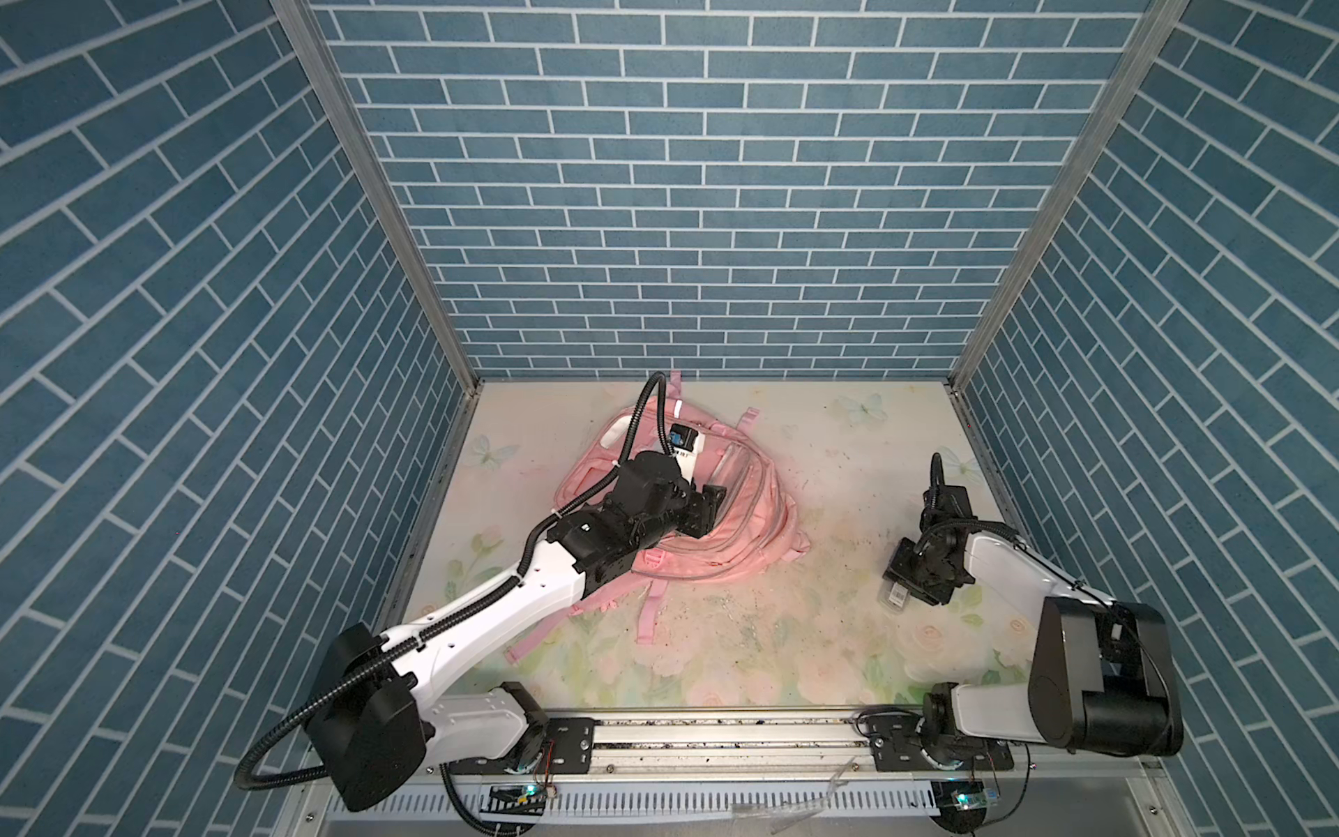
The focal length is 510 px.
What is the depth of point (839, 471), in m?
1.079
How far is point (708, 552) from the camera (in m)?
0.859
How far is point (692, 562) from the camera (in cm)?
87.4
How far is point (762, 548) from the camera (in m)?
0.894
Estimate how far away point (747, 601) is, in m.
0.898
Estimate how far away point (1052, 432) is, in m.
0.955
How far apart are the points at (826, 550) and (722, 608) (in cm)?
22.3
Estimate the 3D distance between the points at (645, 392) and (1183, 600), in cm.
78.0
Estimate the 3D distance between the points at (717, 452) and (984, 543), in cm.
48.0
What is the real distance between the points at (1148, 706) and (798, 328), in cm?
86.6
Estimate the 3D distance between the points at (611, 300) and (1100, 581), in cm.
102.7
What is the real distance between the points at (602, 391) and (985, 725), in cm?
94.3
